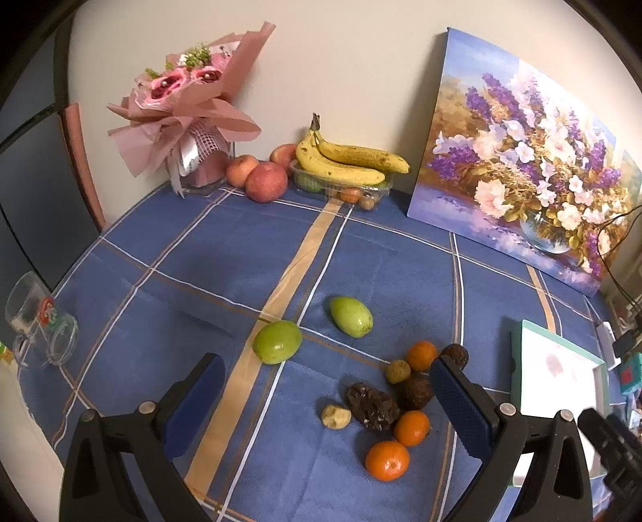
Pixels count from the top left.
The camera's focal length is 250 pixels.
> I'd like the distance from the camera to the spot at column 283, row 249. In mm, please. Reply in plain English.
Maybe 344 mm.
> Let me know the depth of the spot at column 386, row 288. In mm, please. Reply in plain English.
The spot at column 386, row 288 sits about 315 mm away.
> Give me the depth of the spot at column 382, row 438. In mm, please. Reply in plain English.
Its depth is about 197 mm.
